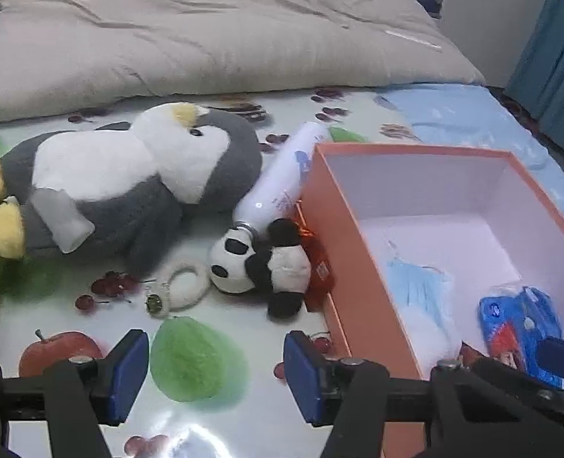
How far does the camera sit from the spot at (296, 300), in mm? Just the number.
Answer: 445
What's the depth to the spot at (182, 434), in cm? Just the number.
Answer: 34.1
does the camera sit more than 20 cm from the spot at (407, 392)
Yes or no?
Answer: no
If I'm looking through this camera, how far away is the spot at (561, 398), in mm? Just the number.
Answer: 135
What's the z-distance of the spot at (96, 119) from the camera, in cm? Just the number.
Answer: 60.4
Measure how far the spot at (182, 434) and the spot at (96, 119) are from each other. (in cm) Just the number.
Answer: 47.4
